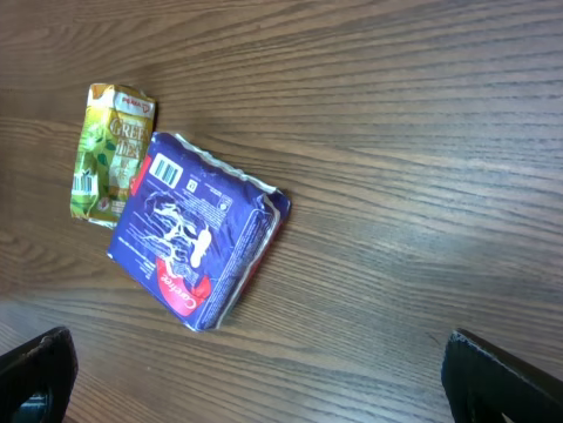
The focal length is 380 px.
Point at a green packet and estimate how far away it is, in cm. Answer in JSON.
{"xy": [117, 123], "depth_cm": 36.5}
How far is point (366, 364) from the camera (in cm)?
28.8
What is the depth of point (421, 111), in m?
0.28
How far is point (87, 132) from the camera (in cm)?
36.2
